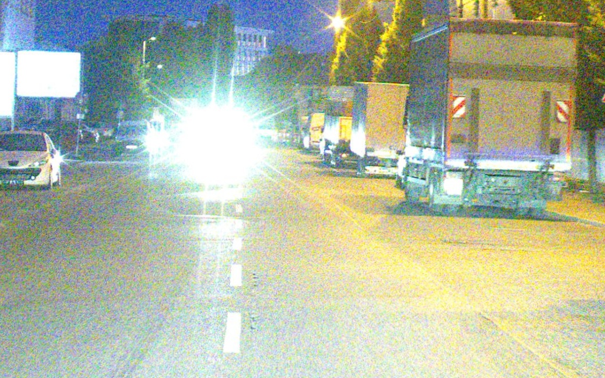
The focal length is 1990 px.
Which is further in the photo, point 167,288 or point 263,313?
point 167,288

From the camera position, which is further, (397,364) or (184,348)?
(184,348)

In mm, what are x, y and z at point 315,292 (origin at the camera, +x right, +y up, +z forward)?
(126, -967, 18698)

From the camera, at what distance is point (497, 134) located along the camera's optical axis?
128 ft

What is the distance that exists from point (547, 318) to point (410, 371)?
3.80 m

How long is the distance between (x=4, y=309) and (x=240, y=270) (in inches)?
200

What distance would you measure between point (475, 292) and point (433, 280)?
1.52 metres

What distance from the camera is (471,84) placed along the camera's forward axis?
3875 cm

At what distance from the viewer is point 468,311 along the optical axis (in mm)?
17344

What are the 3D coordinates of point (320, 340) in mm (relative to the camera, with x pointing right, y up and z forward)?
(133, -1112, 14753)

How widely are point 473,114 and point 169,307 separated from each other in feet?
73.2

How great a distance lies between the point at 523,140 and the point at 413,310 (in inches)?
872

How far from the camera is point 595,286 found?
20078 mm

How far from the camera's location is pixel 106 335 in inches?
593

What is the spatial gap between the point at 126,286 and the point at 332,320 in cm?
343

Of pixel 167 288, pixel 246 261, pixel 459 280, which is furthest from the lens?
pixel 246 261

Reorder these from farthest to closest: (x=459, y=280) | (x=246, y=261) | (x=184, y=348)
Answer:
1. (x=246, y=261)
2. (x=459, y=280)
3. (x=184, y=348)

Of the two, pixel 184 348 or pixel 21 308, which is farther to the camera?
pixel 21 308

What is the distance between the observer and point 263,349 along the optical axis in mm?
14269

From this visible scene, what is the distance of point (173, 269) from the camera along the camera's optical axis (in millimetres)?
21638

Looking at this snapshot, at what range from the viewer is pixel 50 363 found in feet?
43.4

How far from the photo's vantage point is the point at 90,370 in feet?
42.1

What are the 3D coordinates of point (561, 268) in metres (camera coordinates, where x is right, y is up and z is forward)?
(2.96, -0.91, 22.67)
